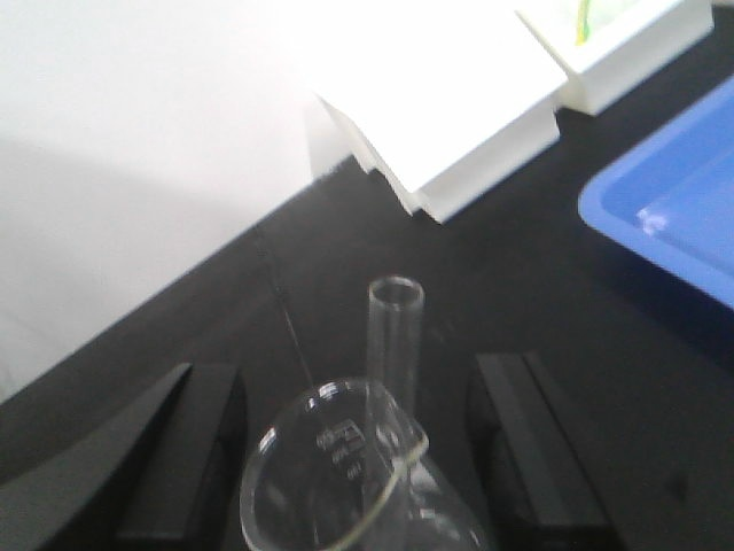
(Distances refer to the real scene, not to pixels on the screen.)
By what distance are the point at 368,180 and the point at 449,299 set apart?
10.03 inches

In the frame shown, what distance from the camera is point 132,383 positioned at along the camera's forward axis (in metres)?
0.577

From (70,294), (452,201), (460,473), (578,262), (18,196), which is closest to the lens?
(460,473)

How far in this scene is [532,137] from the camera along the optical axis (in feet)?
1.579

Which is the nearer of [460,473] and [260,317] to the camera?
[460,473]

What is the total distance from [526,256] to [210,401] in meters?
0.340

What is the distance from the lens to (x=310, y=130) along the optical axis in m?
0.697

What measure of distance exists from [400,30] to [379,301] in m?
0.500

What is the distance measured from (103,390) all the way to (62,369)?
140 millimetres

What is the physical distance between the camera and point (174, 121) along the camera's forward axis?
64.9 centimetres

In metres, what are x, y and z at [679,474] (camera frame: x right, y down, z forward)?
(0.142, 0.098, 0.251)

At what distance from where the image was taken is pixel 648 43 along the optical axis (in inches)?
18.43

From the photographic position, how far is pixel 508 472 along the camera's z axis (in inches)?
3.35

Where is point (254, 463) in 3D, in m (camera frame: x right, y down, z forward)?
(-0.042, 0.086, 0.231)

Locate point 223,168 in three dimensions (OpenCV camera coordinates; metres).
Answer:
(-0.163, -0.103, 0.685)

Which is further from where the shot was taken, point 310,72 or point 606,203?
point 310,72

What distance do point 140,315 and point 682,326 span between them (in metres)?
0.596

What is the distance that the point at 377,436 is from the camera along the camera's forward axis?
0.225 meters

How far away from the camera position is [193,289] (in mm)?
675

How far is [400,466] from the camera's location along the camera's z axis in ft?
0.690

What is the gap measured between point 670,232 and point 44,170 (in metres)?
0.615

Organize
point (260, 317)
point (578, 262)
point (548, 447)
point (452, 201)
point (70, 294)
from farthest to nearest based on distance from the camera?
1. point (70, 294)
2. point (260, 317)
3. point (452, 201)
4. point (578, 262)
5. point (548, 447)

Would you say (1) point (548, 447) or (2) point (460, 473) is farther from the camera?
(2) point (460, 473)
